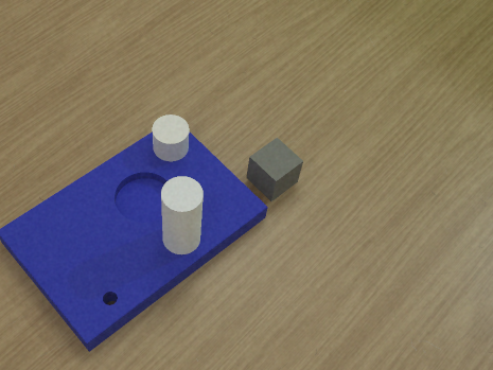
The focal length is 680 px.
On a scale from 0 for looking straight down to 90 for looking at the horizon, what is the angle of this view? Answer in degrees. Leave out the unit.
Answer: 33
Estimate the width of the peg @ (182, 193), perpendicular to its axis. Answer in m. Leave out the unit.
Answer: 0.025
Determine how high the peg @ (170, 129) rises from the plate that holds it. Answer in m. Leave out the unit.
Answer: 0.021
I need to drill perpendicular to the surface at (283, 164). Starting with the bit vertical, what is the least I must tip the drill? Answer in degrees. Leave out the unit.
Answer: 0
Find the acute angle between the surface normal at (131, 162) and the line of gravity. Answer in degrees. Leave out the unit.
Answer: 0
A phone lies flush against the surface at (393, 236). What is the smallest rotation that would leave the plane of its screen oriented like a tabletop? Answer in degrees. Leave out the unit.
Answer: 0
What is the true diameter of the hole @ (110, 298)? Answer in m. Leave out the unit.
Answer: 0.009
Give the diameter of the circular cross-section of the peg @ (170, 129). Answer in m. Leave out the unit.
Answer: 0.026
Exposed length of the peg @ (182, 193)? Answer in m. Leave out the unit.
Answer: 0.055
